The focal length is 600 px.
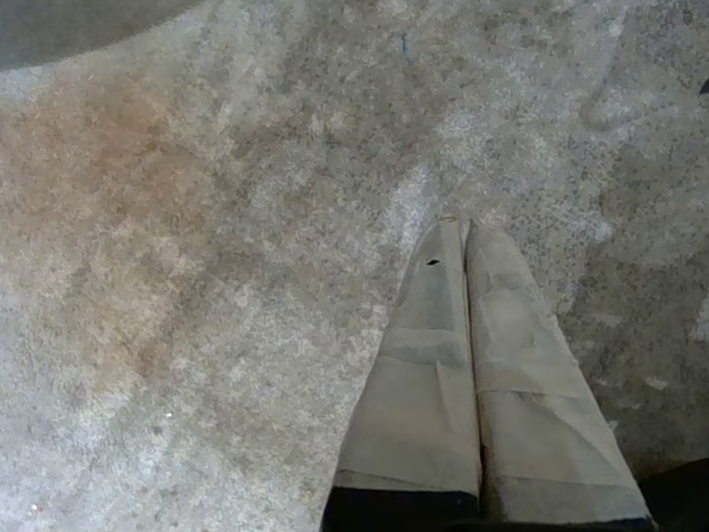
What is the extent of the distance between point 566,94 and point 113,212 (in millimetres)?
405

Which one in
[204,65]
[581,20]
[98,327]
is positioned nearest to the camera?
[581,20]

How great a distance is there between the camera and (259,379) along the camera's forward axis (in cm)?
55.2

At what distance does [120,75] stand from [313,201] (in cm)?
19.5

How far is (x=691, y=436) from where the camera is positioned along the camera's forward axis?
50.8 centimetres

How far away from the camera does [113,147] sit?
0.535m

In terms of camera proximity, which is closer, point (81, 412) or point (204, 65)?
point (204, 65)

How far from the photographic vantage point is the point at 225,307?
54.5 cm

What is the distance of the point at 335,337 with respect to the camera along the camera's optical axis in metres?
0.536

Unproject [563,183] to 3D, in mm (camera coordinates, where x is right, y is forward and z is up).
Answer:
(177, 489, 69)

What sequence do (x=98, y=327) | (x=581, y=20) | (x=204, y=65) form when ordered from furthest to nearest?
(x=98, y=327)
(x=204, y=65)
(x=581, y=20)

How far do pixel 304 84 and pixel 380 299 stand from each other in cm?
19.5

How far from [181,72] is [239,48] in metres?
0.054

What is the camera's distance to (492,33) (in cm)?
47.8

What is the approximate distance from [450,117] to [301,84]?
0.128 metres

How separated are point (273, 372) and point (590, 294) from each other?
292 millimetres

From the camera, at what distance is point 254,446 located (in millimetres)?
565

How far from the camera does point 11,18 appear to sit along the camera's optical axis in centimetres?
53.0

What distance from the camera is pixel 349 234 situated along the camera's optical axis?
520 millimetres

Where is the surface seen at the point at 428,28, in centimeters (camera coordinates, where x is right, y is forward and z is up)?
(6.1, 48.4, 19.5)

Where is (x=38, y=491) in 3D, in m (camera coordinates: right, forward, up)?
(-0.308, 0.604, -0.221)

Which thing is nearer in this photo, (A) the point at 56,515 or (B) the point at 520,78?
(B) the point at 520,78

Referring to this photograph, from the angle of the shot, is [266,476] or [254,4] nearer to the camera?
[254,4]
